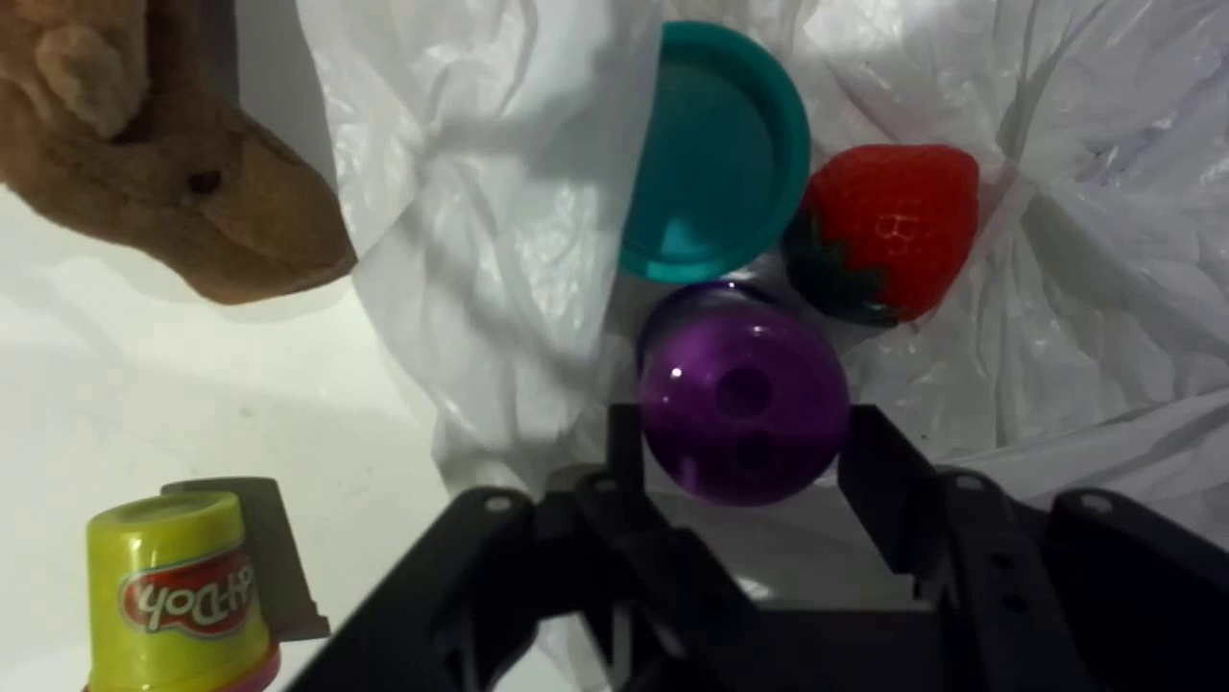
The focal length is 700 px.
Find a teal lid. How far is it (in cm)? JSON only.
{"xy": [727, 145], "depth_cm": 14.0}
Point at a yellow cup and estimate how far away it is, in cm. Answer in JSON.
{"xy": [177, 621], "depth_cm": 18.5}
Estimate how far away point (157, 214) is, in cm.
15.0
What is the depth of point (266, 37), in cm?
19.0
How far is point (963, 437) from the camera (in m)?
0.194
